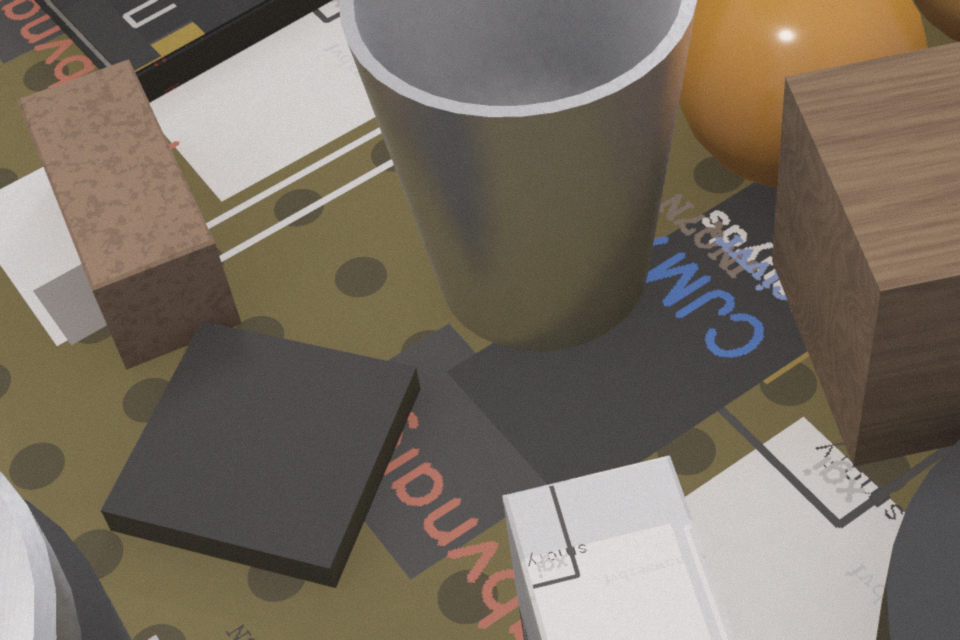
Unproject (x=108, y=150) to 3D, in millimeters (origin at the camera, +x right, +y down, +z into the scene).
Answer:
(-92, -42, 412)

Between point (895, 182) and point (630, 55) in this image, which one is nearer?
point (895, 182)

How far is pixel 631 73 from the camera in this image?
1.077 feet

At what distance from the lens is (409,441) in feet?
1.276

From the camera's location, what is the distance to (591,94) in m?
0.326

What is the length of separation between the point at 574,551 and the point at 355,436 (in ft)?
0.381

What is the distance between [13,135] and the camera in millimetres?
465

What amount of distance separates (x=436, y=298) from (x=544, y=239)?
61 mm

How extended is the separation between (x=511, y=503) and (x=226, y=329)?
143mm

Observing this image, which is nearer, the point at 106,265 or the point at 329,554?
the point at 329,554

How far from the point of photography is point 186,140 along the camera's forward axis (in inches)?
18.02

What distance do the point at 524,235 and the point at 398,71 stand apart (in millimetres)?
51

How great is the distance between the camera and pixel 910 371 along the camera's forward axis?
0.348 metres

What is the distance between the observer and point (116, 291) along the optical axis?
38.8cm

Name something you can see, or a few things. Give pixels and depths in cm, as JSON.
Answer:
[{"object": "box", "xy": [129, 213], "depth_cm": 39.8}, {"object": "tile", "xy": [264, 452], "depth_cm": 38.0}]

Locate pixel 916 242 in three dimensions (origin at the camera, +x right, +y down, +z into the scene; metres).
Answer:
(0.087, -0.015, 0.331)

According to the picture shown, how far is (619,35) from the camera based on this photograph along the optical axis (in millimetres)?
385

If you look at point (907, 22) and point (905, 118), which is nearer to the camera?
point (905, 118)
